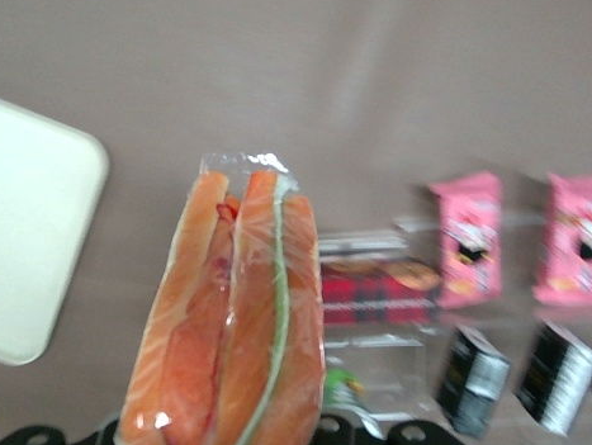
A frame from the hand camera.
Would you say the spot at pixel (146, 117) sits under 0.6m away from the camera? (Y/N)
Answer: Y.
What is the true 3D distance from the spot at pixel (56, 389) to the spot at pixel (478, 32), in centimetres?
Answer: 59.5cm.
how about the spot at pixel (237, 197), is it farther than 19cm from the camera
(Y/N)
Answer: N.
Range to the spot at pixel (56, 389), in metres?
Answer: 0.537m.
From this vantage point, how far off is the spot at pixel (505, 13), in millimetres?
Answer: 498mm.
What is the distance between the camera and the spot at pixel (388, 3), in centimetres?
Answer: 49.3cm.
